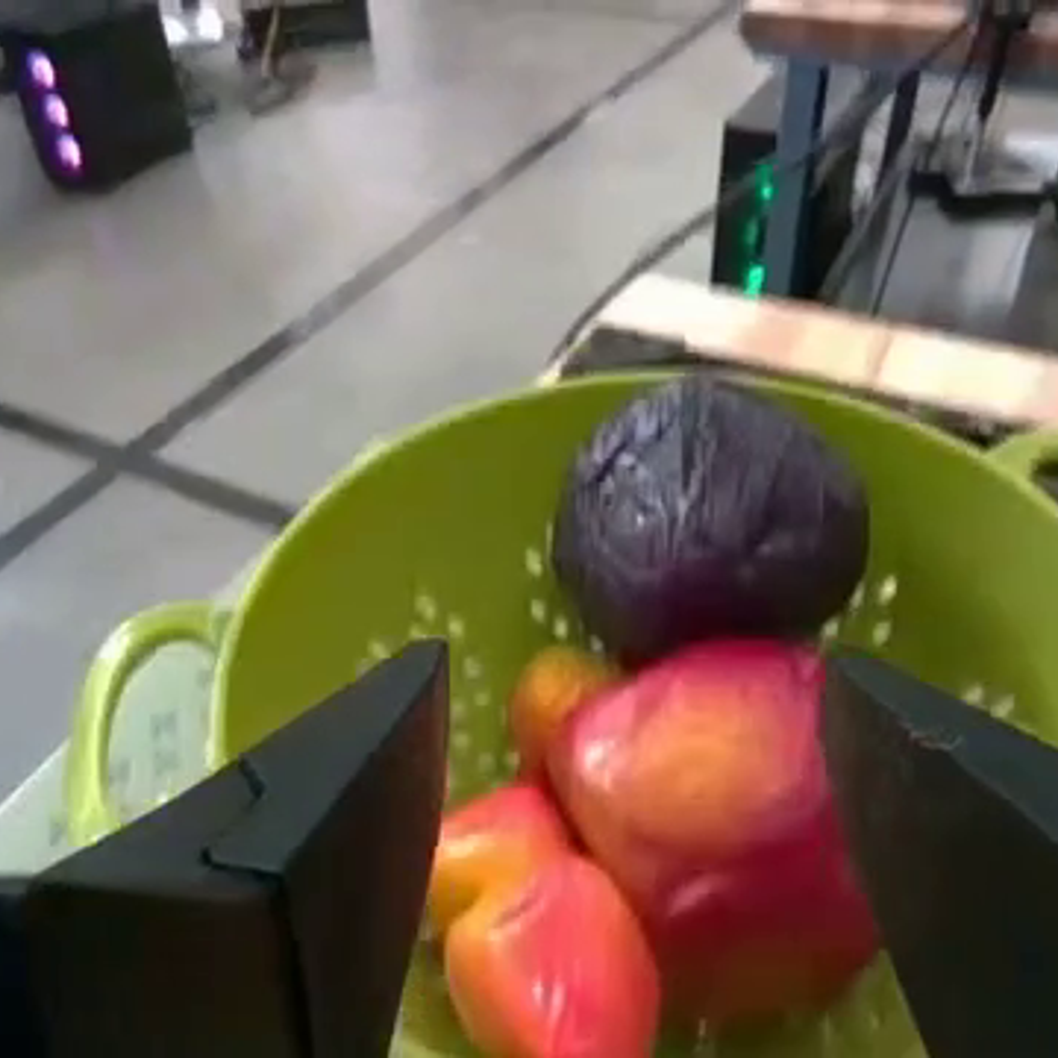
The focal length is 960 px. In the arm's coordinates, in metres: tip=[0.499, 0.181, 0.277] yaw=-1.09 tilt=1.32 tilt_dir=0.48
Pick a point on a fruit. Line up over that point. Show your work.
Fruit: pixel (697, 733)
Going straight down, the gripper lands at: (629, 927)
Error right in the image ≈ 0.011 m
Error up in the image ≈ 0.021 m
Image right, in the arm's axes = (cos(yaw), sin(yaw)) = (cos(-1.09), sin(-1.09)) = (0.462, -0.887)
Image up, in the arm's axes = (-sin(yaw), cos(yaw)) = (0.887, 0.462)
Move = error right × image right + error up × image up = 0.011 × (0.462, -0.887) + 0.021 × (0.887, 0.462) = (0.024, 0.000) m
Target = tip + move = (0.499, 0.181) + (0.024, 0.000) = (0.523, 0.181) m
Length of the move = √(0.024² + 0.000²) = 0.024 m
Lined up before moving (within 0.02 m)? 0.024 ≥ 0.02, so no
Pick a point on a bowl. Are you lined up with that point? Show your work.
Bowl: pixel (1047, 636)
Going straight down, the gripper lands at: (629, 927)
Error right in the image ≈ 0.079 m
Error up in the image ≈ 0.052 m
Image right, in the arm's axes = (cos(yaw), sin(yaw)) = (cos(-1.09), sin(-1.09)) = (0.462, -0.887)
Image up, in the arm's axes = (-sin(yaw), cos(yaw)) = (0.887, 0.462)
Move = error right × image right + error up × image up = 0.079 × (0.462, -0.887) + 0.052 × (0.887, 0.462) = (0.083, -0.046) m
Target = tip + move = (0.499, 0.181) + (0.083, -0.046) = (0.582, 0.135) m
Length of the move = √(0.083² + (-0.046)²) = 0.095 m
Lined up (within 0.02 m)? 0.095 ≥ 0.02, so no
